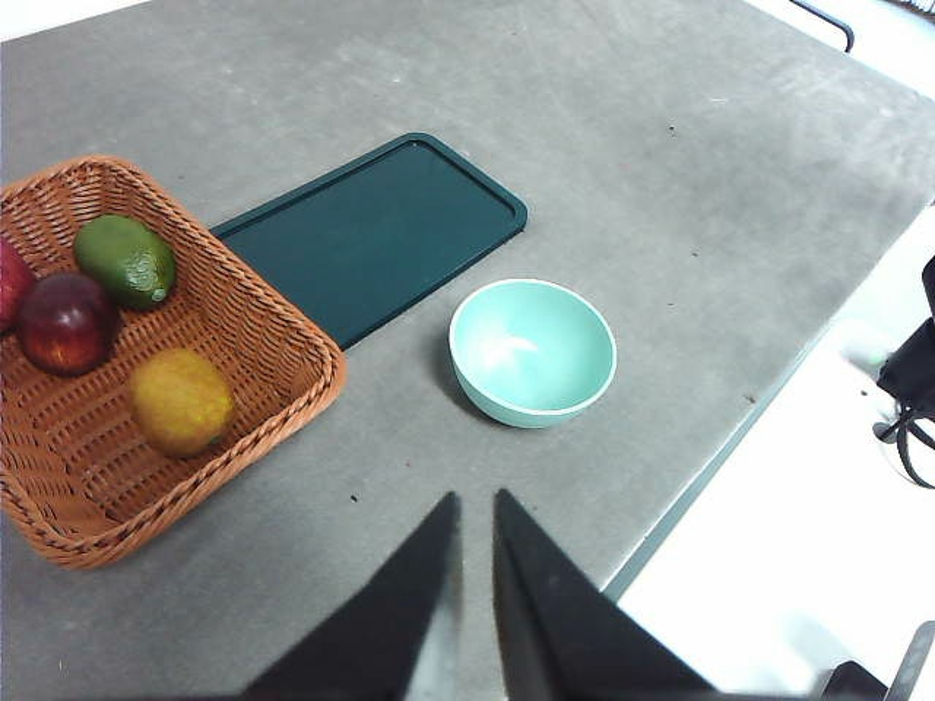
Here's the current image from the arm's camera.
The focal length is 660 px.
Suppose the picture is rotated 270 degrees clockwise. Is the dark red-purple round fruit located at x=67, y=323 then in the top or bottom half?

Bottom

The woven brown wicker basket located at x=279, y=329 never gets reached by a sideways scan starting at the image centre if the scan goes which way, left or right?

Right

Is the dark red-purple round fruit located at x=67, y=323 closer to the right or left edge of the photo?

Left

